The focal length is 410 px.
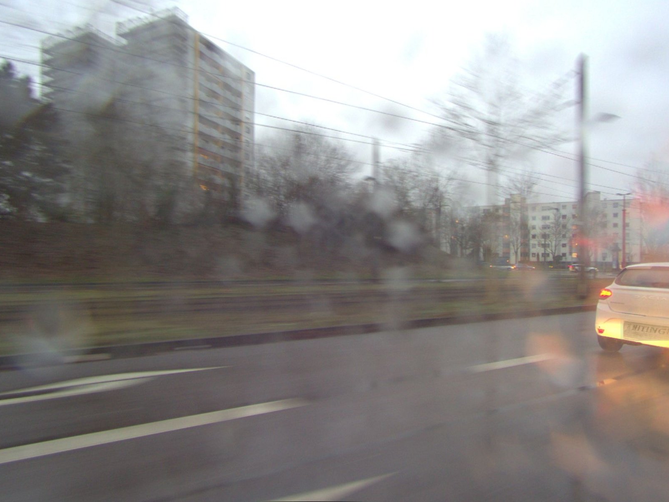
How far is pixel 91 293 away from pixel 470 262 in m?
46.3

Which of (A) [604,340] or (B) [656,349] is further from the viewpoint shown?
(A) [604,340]

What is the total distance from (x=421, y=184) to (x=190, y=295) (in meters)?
20.0

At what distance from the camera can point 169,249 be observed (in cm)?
3065

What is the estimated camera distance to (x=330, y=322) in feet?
26.2

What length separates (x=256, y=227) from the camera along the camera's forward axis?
40.0m

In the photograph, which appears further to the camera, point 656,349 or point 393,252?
point 393,252

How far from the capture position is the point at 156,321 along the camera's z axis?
7.30 meters

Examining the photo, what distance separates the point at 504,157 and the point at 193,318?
9570mm

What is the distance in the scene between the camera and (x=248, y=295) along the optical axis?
12.5m

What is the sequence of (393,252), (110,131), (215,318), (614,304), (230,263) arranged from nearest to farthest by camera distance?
1. (614,304)
2. (110,131)
3. (215,318)
4. (230,263)
5. (393,252)

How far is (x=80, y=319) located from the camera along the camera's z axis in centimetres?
722

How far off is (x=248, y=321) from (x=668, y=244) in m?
6.46

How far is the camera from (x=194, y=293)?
1264 centimetres

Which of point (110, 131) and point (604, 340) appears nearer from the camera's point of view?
point (604, 340)

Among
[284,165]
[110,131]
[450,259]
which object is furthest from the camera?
[450,259]

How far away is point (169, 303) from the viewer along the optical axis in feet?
32.5

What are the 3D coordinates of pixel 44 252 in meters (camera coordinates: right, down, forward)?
(-18.58, 0.07, 25.51)

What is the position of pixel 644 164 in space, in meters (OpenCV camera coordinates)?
(13.36, -3.58, 18.40)

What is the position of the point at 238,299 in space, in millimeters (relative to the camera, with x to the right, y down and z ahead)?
(-2635, 1282, 11194)

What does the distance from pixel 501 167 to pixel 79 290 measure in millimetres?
14420

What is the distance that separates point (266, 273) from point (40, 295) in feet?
60.1

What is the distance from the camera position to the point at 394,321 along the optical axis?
8839 mm
